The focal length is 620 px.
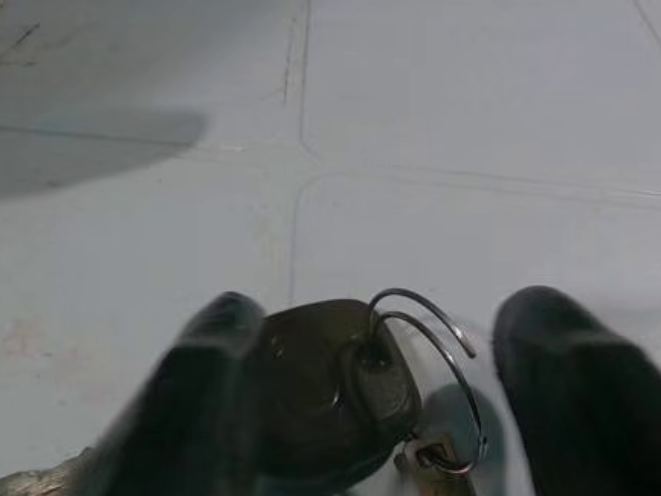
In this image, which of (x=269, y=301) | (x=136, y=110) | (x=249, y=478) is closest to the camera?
(x=249, y=478)

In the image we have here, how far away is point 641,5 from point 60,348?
0.631ft

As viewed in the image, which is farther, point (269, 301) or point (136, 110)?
point (136, 110)

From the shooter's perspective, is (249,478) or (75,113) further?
(75,113)

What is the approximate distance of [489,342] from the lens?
118 millimetres

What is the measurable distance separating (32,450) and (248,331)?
0.047m

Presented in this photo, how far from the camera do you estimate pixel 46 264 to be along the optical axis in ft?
0.442

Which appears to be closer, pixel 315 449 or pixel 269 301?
pixel 315 449

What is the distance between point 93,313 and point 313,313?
0.158 feet

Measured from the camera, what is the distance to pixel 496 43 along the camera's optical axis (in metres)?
0.182

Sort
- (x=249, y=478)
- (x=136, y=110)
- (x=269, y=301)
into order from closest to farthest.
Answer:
(x=249, y=478) → (x=269, y=301) → (x=136, y=110)

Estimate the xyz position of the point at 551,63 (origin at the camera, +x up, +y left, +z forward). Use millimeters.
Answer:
(52, -63, 176)

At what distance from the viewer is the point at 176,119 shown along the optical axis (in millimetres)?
164

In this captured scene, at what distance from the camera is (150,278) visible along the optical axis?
0.432 ft

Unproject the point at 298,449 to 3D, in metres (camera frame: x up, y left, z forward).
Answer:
(-0.031, 0.005, 0.095)

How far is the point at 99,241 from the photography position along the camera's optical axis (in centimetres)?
13.8

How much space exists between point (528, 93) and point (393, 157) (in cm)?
4.5

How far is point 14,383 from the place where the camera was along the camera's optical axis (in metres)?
0.116

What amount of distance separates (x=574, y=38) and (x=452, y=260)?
0.311 ft

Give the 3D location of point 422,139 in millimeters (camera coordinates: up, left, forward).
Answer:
(27, -23, 156)

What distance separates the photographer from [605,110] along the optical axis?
0.532 ft

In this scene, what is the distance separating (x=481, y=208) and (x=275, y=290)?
5.1 centimetres

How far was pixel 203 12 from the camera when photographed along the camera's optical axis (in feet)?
0.641
